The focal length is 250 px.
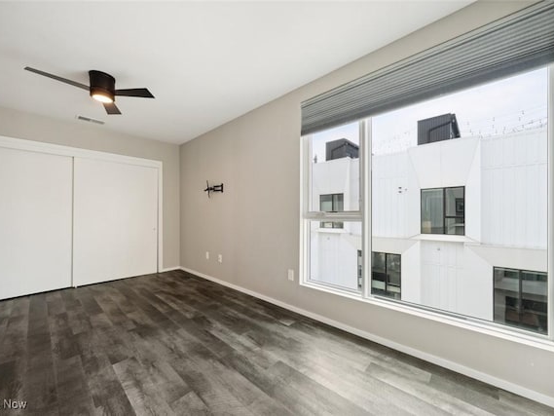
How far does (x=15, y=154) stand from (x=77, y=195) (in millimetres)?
848

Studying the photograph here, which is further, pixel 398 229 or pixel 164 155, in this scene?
pixel 164 155

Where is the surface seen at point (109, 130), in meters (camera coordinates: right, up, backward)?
(-2.82, 1.32, -4.28)

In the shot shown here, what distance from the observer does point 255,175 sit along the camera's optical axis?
11.1 ft

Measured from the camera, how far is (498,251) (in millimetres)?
1709

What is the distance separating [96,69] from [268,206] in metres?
2.23

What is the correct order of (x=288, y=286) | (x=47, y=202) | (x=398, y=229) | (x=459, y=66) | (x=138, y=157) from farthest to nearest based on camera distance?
(x=138, y=157) > (x=47, y=202) > (x=288, y=286) > (x=398, y=229) > (x=459, y=66)

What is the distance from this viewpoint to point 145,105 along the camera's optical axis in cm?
332

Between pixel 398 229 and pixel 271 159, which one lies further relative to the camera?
pixel 271 159

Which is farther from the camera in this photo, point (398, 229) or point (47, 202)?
point (47, 202)

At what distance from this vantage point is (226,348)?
212 centimetres

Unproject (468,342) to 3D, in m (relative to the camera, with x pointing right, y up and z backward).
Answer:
(1.36, -0.95, -1.71)

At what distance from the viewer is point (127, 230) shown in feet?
14.7

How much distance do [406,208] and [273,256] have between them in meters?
1.66

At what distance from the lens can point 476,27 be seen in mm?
1681

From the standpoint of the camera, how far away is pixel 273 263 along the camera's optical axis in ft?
10.3

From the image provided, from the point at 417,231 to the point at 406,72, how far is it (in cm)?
133

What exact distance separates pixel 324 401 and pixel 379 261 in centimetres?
124

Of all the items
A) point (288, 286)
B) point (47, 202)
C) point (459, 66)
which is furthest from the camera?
point (47, 202)

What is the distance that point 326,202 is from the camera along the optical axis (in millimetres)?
2693

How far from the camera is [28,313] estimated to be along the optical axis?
2928 mm

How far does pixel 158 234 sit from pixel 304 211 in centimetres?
331

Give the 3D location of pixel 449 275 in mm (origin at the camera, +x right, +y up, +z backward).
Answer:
(1373, -534, -1922)
